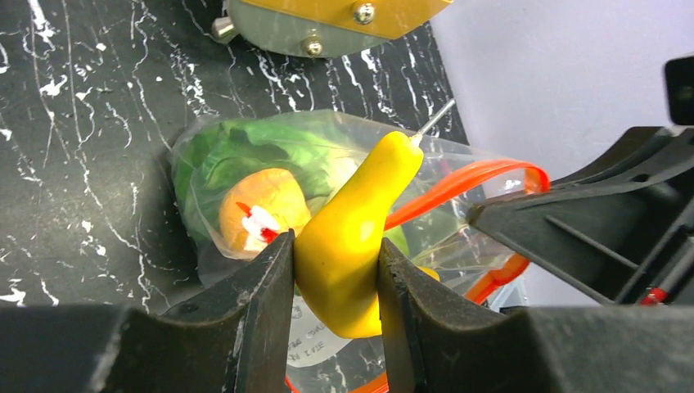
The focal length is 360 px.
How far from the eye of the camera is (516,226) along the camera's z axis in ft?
0.595

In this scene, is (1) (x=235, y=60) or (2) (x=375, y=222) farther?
(1) (x=235, y=60)

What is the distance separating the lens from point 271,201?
8.64 inches

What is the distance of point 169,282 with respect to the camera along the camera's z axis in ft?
1.005

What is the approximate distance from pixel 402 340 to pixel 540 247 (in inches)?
5.44

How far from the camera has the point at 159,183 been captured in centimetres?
31.3

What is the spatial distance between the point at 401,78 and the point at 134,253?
1.580 ft

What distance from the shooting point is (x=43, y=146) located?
262 mm

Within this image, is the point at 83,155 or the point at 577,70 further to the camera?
the point at 577,70

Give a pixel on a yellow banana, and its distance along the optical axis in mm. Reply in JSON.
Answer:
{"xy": [359, 225], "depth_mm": 119}

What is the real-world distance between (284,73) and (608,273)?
0.375 meters

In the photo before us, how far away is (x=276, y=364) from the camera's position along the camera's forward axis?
0.102 m

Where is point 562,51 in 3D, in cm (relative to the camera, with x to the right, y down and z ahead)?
(38.5, -25.6, 60.6)

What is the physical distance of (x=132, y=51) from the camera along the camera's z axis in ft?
1.031

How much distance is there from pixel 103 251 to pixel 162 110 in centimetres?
13.4

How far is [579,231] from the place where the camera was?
182 mm

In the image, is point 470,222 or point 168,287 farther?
point 168,287

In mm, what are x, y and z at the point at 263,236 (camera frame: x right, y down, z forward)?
(-47, 22, 216)
